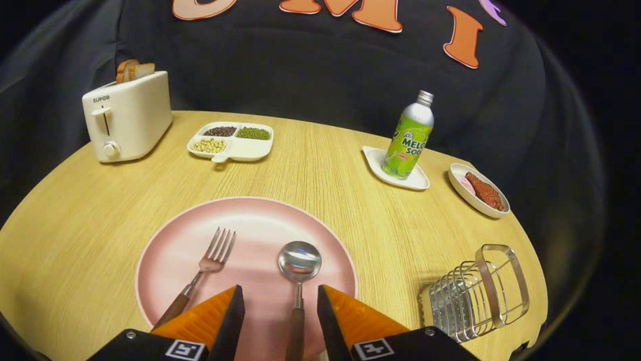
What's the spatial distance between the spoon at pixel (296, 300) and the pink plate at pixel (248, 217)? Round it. ~5 inches
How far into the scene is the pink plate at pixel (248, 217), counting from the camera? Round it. ~10 inches
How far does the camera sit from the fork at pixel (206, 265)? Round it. ~7 inches
